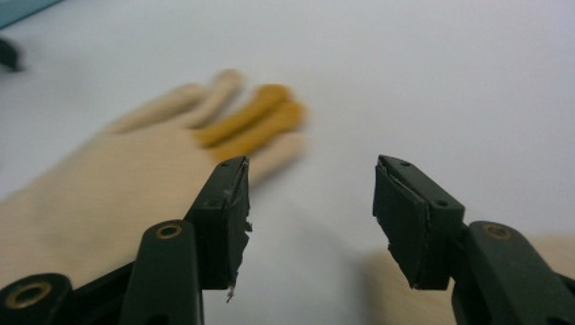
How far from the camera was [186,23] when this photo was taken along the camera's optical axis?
0.823 ft

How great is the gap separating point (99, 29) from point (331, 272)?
0.272 m

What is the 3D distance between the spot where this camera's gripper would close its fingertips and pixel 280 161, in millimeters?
67

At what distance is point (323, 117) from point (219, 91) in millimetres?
75

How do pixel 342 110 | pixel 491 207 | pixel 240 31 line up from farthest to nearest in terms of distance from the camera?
pixel 240 31 > pixel 342 110 > pixel 491 207

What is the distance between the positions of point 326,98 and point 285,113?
0.109 feet

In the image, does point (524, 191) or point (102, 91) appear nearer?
point (524, 191)

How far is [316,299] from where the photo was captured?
0.140 m

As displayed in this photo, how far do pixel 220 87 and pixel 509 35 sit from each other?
227 millimetres

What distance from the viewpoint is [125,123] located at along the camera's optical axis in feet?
0.620

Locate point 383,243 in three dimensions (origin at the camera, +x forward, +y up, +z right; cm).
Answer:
(15.4, -4.2, 5.0)

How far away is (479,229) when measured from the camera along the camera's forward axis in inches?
2.62

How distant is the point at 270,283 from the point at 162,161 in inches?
3.74

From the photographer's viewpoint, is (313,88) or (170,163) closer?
(170,163)

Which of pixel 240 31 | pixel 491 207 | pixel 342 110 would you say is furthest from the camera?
pixel 240 31

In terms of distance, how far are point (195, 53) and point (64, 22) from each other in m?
0.134

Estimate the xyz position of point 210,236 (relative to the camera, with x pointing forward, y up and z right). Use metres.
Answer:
(0.072, -0.018, -0.018)

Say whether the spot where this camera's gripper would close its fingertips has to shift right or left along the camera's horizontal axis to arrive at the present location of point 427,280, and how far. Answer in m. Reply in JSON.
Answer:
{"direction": "right", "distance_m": 0.027}

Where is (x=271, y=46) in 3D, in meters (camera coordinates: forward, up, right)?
(0.232, 0.091, -0.012)

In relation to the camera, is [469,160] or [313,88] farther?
[313,88]

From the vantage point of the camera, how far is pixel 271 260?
0.150 meters

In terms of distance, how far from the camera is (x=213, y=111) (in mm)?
197

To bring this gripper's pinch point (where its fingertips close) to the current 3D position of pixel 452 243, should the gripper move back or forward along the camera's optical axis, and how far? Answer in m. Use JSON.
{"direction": "back", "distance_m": 0.042}

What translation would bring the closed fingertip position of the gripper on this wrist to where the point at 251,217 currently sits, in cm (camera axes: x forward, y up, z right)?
(4.9, -2.4, -2.8)

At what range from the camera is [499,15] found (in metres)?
0.242

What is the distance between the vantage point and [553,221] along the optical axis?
158mm

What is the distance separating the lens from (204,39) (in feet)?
0.785
